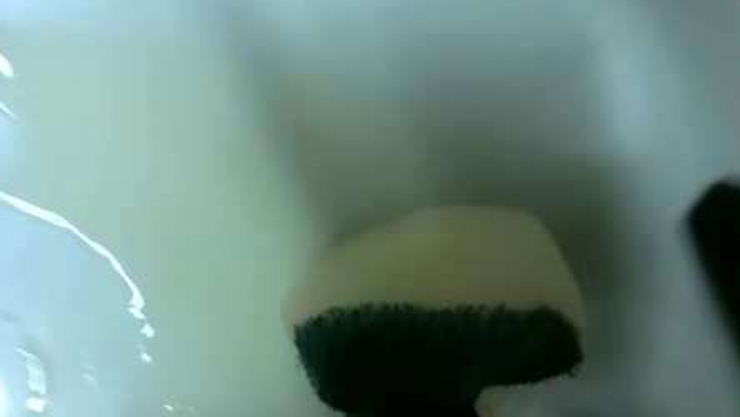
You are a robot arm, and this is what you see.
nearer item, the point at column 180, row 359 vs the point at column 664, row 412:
the point at column 180, row 359
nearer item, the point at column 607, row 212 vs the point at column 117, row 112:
the point at column 117, row 112
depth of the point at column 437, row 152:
10.4 centimeters
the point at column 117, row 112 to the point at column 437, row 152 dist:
5.5 centimeters
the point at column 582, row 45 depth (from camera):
10.8 centimeters
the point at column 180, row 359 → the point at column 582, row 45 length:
9.9 centimeters
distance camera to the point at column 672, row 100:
11.8 centimeters
